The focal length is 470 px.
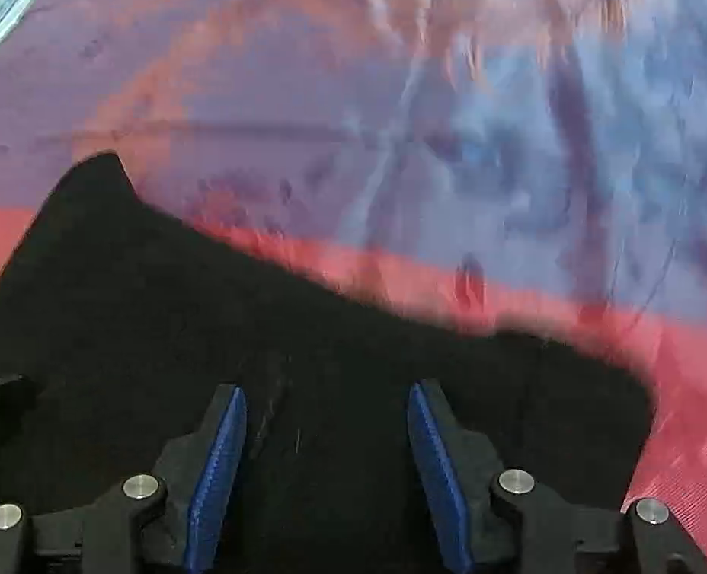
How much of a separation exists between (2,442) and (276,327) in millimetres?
139

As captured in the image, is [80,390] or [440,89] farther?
[440,89]

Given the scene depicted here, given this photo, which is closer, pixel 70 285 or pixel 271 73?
pixel 70 285

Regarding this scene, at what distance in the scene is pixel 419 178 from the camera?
206 millimetres

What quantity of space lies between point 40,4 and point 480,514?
2.505 feet

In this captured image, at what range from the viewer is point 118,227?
199 millimetres

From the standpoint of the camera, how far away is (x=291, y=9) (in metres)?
0.291

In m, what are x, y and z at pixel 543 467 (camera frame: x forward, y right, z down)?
(0.122, 0.056, 0.053)

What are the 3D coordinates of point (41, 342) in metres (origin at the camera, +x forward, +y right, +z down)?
(0.179, -0.142, 0.027)

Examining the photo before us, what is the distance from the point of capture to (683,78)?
0.625 feet

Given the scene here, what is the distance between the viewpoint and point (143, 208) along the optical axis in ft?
0.666

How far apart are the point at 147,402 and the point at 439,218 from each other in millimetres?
138

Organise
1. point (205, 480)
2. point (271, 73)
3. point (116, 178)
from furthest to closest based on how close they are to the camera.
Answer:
point (271, 73), point (116, 178), point (205, 480)

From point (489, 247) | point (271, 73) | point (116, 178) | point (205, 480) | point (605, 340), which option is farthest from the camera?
point (271, 73)

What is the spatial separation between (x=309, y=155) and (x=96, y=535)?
199 millimetres

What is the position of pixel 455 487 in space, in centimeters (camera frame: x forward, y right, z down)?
(8.0, 1.9, 3.7)

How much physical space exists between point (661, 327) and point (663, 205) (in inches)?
2.24

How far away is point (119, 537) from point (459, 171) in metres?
0.189

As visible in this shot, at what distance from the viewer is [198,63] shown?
0.955 ft

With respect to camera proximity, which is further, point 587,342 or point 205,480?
point 587,342

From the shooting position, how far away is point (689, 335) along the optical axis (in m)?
0.145

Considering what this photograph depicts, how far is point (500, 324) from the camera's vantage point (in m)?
0.167

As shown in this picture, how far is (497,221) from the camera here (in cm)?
18.7
